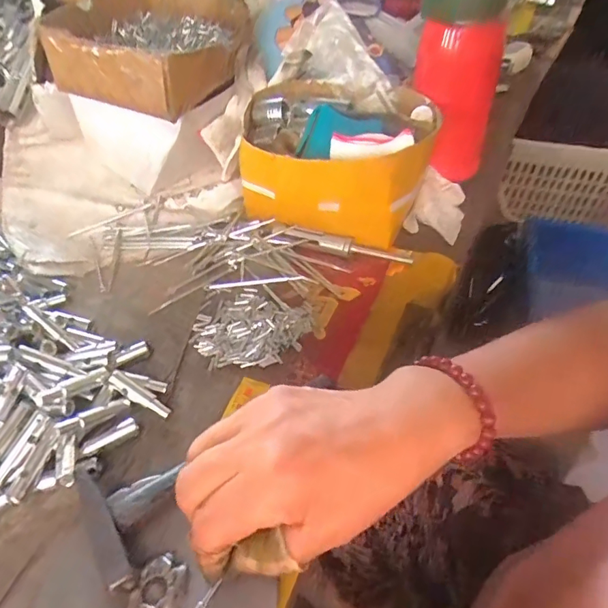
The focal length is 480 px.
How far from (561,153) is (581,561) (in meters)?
1.168

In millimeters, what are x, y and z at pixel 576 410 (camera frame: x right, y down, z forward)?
(177, 69, 311)

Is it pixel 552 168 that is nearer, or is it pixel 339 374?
pixel 339 374

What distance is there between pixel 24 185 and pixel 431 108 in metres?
0.442

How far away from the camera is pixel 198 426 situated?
339mm

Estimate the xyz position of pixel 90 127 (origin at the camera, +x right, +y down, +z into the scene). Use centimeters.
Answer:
(-24.9, -20.6, 55.7)

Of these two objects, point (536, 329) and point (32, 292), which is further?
point (32, 292)

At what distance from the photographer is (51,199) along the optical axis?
1.688ft

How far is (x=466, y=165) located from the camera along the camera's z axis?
0.710 m

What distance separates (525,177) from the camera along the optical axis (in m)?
1.215

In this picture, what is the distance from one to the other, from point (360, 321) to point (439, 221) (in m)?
0.145

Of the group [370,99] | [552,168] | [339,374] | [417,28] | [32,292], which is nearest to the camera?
[339,374]

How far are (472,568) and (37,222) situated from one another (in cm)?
53.3

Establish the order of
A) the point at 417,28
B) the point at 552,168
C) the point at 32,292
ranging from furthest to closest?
1. the point at 552,168
2. the point at 417,28
3. the point at 32,292

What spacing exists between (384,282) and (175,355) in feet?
0.620

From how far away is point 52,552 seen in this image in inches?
11.26

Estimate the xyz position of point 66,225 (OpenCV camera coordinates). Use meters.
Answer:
(-0.241, -0.080, 0.487)

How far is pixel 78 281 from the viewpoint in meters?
0.441

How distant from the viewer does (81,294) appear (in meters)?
0.429

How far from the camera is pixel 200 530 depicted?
0.229 metres

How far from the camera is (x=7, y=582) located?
0.905ft

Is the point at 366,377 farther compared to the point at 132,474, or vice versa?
the point at 366,377

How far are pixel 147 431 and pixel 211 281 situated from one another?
0.149 metres
